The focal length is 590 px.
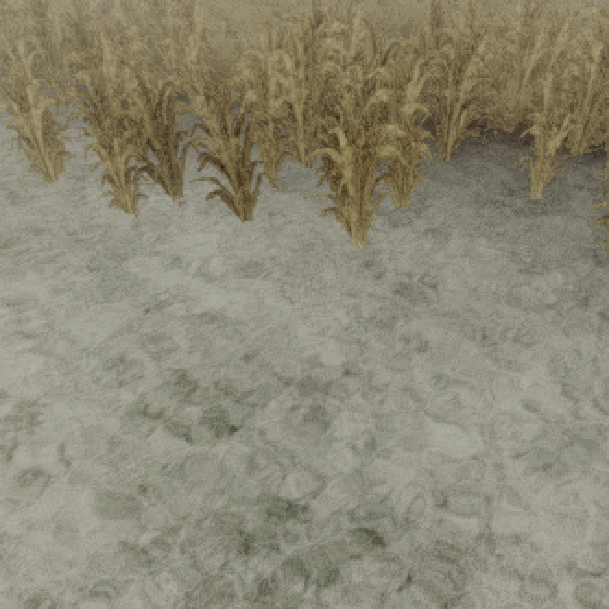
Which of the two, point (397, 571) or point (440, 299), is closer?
point (397, 571)

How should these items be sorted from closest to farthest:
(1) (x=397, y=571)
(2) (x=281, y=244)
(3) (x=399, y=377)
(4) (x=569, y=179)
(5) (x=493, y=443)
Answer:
(1) (x=397, y=571)
(5) (x=493, y=443)
(3) (x=399, y=377)
(2) (x=281, y=244)
(4) (x=569, y=179)

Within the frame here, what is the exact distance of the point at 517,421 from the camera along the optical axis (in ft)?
17.4

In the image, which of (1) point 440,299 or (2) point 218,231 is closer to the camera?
(1) point 440,299

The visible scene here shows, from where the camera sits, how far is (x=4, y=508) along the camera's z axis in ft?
16.3

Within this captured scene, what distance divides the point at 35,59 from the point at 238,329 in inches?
249

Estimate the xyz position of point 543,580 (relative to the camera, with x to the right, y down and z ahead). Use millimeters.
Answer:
(1777, 2039, 4305)

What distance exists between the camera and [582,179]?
26.3 feet

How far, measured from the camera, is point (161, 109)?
23.8 feet

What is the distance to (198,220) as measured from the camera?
777 centimetres

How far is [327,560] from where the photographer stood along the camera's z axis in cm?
451

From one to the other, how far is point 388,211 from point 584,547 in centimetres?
459

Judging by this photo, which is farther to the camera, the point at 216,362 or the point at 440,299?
the point at 440,299

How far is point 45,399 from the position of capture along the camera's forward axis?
5.78 metres

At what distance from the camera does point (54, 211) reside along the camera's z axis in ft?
26.5

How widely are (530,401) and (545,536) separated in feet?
4.26

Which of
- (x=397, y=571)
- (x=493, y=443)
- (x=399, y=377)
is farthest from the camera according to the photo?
(x=399, y=377)

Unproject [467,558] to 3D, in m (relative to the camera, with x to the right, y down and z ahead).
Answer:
(1.25, 1.93, 4.45)

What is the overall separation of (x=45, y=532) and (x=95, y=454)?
28.8 inches

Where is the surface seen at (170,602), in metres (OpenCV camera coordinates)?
(-0.97, 2.18, 4.36)

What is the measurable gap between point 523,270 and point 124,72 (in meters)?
5.61

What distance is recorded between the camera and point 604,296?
20.9 feet

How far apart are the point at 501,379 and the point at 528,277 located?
1.59 meters
